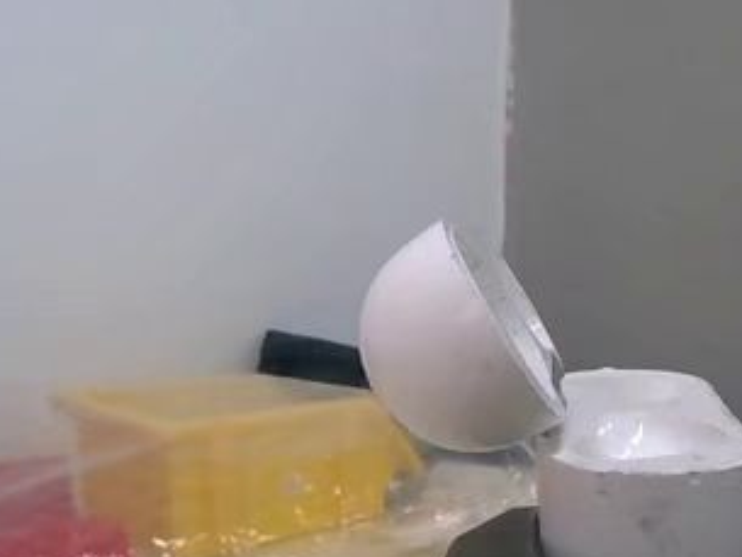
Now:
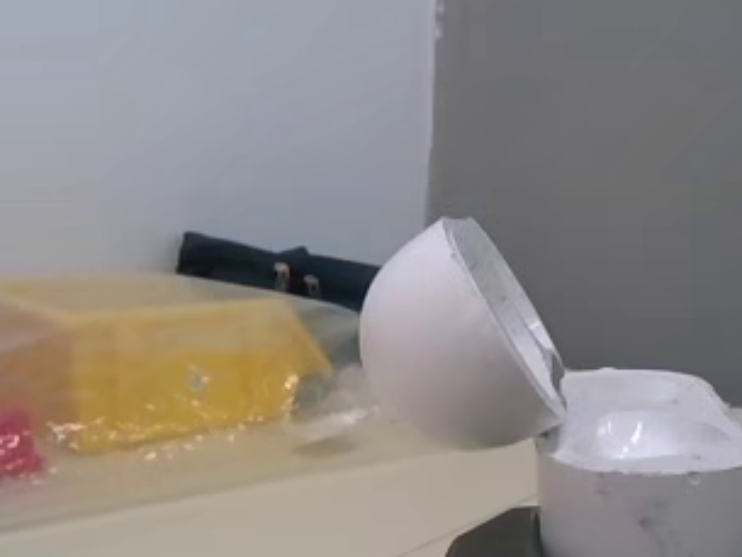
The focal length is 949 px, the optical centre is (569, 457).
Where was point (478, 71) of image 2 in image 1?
[539, 164]
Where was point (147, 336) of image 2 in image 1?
[244, 444]
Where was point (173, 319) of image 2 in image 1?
[270, 426]
